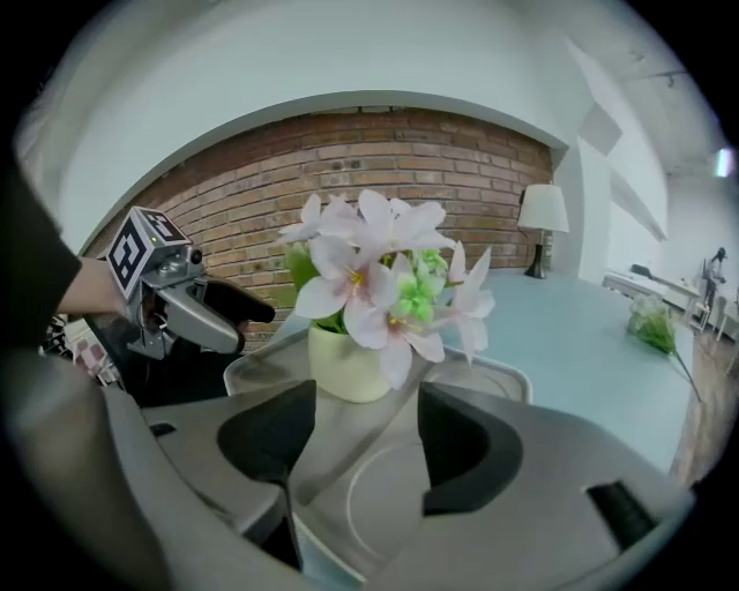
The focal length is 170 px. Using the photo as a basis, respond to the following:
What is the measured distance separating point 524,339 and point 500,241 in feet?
1.999

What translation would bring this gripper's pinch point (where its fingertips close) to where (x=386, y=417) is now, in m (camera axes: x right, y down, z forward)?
(0.023, 0.066, 0.040)

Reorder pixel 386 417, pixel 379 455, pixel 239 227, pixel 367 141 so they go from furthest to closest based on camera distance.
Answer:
pixel 239 227, pixel 367 141, pixel 386 417, pixel 379 455

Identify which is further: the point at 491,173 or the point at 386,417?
the point at 491,173

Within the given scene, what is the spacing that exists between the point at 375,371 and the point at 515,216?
90.7cm

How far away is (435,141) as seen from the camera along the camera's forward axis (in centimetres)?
51.7

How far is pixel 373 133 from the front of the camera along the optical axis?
50.4 centimetres

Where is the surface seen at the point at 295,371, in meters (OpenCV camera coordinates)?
(-0.098, 0.102, 0.209)

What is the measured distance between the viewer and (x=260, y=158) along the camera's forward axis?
0.508m

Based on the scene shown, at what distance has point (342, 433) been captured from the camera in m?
0.134

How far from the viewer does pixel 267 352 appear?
0.226 metres

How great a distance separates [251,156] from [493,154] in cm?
99.3

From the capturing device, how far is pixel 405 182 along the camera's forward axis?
1.885ft

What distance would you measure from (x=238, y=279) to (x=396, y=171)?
78.8cm

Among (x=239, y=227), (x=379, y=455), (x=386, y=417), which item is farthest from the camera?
(x=239, y=227)

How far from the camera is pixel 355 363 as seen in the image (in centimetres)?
15.3

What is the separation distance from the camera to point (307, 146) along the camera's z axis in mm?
508

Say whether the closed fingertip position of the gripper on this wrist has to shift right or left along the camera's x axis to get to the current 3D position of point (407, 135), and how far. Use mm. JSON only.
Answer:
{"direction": "right", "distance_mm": 147}

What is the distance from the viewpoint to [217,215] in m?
0.565

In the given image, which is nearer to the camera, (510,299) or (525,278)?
(510,299)

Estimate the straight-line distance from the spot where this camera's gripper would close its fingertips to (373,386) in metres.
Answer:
0.067

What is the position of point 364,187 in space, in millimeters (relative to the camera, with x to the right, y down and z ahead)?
(-18, -385, 574)

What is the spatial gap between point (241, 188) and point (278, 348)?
0.693 m

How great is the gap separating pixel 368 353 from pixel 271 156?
773mm

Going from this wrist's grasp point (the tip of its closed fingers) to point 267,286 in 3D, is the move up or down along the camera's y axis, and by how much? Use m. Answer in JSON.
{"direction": "up", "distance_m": 0.082}

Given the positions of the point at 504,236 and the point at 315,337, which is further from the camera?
the point at 504,236

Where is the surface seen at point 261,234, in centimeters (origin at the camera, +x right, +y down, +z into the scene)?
(-42.7, -23.3, 60.8)
